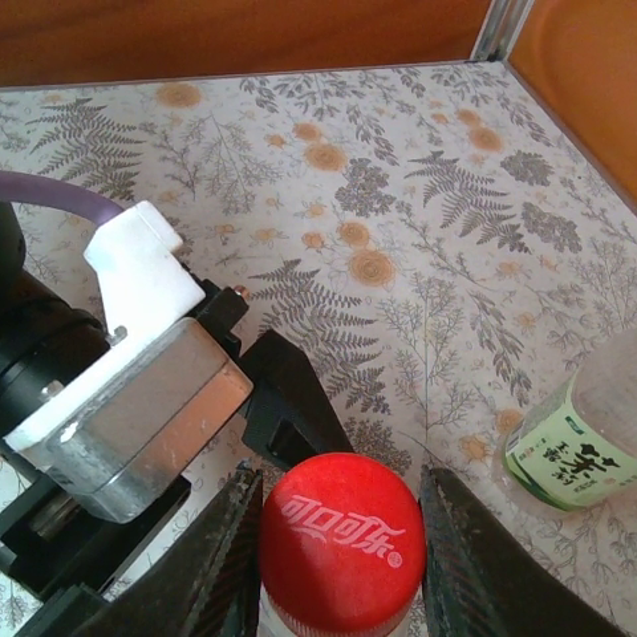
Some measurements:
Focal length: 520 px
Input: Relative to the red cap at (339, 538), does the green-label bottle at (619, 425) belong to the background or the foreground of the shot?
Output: the background
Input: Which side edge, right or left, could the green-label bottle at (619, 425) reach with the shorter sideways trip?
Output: right
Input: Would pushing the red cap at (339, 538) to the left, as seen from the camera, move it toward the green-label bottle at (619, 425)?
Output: no
